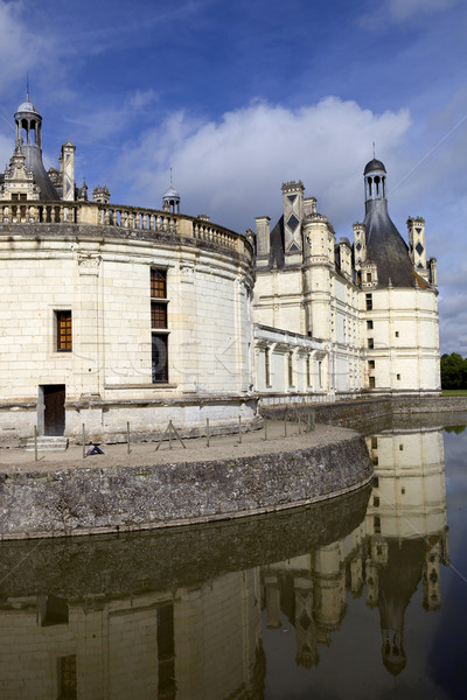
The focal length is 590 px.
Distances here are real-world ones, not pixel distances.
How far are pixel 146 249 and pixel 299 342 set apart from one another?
835 inches

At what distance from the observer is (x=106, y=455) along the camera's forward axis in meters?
13.8

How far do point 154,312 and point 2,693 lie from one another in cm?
1229

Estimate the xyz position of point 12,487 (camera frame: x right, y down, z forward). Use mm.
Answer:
(-4207, 2609, 11273)

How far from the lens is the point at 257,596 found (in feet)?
30.9

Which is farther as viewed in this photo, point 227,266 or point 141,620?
point 227,266

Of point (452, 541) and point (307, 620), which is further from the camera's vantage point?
point (452, 541)

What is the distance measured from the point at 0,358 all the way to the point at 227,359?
23.0ft

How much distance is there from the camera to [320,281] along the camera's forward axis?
4388 centimetres

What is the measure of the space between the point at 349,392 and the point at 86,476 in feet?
131

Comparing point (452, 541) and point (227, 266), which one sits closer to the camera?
point (452, 541)

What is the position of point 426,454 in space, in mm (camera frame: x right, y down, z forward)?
(8163, 4415, 25047)

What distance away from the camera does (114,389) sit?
650 inches

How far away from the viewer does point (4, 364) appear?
15977mm

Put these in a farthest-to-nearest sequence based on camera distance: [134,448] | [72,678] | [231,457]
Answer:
[134,448] > [231,457] > [72,678]

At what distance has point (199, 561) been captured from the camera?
414 inches

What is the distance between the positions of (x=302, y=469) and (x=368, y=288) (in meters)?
45.6

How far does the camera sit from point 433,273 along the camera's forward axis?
60.9m

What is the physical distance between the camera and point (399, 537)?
1259 cm

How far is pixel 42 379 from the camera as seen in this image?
16141mm

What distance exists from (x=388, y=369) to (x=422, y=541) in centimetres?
4610

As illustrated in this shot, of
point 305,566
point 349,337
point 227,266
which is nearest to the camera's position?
point 305,566

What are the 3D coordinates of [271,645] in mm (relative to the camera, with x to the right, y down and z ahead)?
(504, 3929, 7871)
